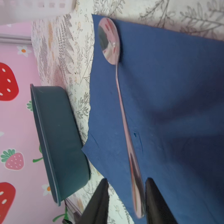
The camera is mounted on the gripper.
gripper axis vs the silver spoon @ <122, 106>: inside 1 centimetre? No.
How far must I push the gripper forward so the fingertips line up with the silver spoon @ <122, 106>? 6.0 centimetres.
